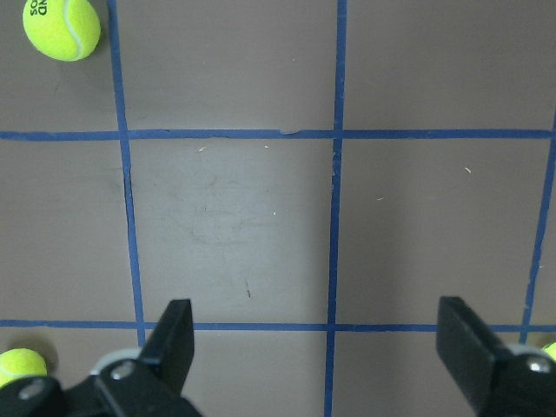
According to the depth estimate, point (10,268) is 19.3 in from the camera.
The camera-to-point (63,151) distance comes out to 17.9 in.
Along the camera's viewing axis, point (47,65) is 17.0 in out.
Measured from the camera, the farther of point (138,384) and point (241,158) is point (241,158).
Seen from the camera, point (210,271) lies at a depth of 19.2 in.
